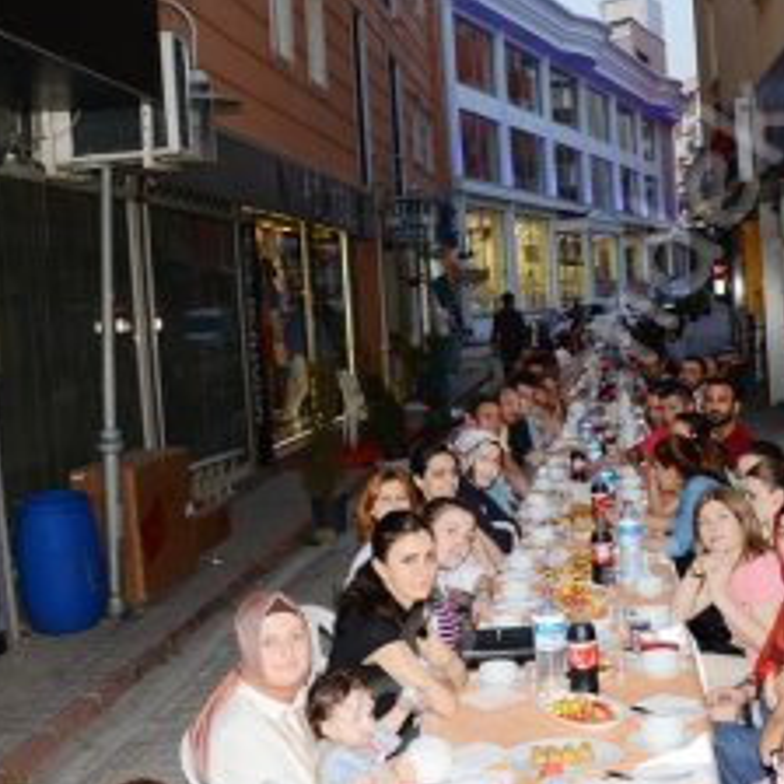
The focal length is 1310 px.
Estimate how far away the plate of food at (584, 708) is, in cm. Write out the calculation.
Opposite edges: (545, 709), (622, 712)
Physical size ≈ 27.3 cm
Apparent size = √((622 - 545)² + (712 - 709)²) = 77 px
Distance = focal length · physical size / apparent size = 1310 · 27.3 / 77 = 464.5 cm
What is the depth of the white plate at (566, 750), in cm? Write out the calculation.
Opposite edges: (509, 753), (622, 751)
Physical size ≈ 37.3 cm
Apparent size = √((622 - 509)² + (753 - 751)²) = 113 px
Distance = focal length · physical size / apparent size = 1310 · 37.3 / 113 = 432.4 cm
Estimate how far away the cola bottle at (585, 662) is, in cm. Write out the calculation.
Opposite edges: (584, 621), (583, 693)
Physical size ≈ 27.3 cm
Apparent size = √((584 - 583)² + (693 - 621)²) = 72 px
Distance = focal length · physical size / apparent size = 1310 · 27.3 / 72 = 496.7 cm
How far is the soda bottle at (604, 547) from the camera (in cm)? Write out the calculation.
Opposite edges: (602, 518), (603, 584)
Physical size ≈ 34.7 cm
Apparent size = √((603 - 602)² + (584 - 518)²) = 66 px
Distance = focal length · physical size / apparent size = 1310 · 34.7 / 66 = 688.7 cm
